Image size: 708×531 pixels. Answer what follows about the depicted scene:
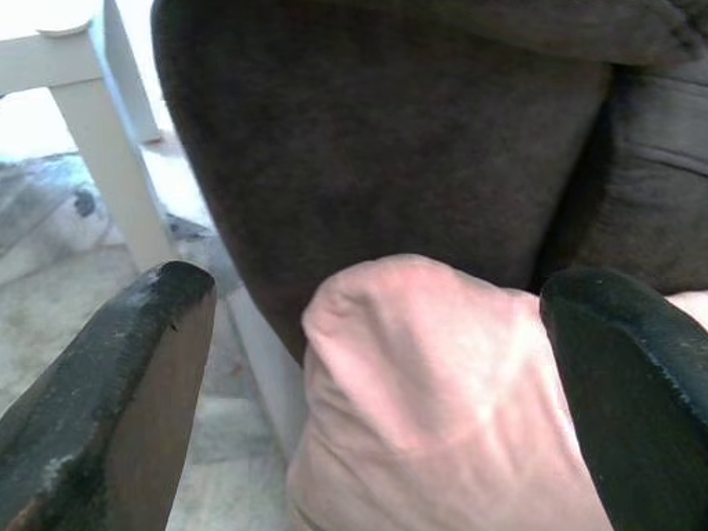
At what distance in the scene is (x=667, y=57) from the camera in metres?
0.228

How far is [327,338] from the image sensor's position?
31.4 cm

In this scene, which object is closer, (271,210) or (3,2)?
(271,210)

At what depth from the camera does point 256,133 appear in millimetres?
265

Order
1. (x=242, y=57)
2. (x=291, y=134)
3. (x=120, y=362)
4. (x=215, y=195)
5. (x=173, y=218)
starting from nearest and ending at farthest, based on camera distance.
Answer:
(x=120, y=362)
(x=242, y=57)
(x=291, y=134)
(x=215, y=195)
(x=173, y=218)

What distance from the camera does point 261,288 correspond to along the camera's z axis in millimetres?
386

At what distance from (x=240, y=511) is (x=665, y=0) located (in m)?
0.527

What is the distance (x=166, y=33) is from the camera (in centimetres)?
22.7

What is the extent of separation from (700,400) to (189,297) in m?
0.068

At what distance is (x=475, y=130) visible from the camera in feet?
0.910

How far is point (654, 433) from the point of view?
0.068m

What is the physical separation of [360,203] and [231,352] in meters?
0.398

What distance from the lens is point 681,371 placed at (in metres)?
0.065

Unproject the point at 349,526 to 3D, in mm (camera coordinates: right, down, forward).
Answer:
(-3, 165, 358)

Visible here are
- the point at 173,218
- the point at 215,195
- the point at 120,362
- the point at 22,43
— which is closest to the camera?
the point at 120,362

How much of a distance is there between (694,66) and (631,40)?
0.283 ft

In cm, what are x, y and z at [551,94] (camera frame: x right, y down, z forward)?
(9.4, -8.2, 26.7)

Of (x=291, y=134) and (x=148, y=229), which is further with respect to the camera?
(x=148, y=229)

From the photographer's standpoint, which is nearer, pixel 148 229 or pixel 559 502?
pixel 559 502

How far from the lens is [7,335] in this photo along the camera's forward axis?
0.672 m

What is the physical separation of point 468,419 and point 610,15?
0.200 m

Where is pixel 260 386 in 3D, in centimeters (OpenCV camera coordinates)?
(-10.5, 13.5, 62.4)

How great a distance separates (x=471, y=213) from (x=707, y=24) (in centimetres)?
14.4
